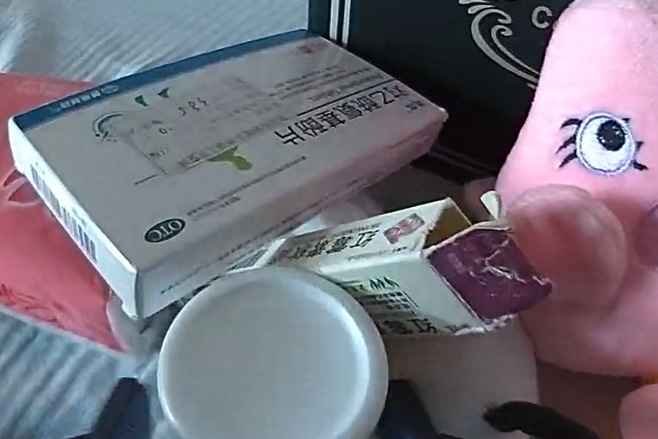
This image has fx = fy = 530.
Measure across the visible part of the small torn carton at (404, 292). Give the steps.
Actual size: about 2.8 cm
Edge pixels: (385, 213), (415, 336)
Apparent size = sqrt((415 - 385)^2 + (336 - 213)^2) = 127 px
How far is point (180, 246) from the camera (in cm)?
11.7
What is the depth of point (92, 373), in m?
0.172
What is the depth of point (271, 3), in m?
0.312
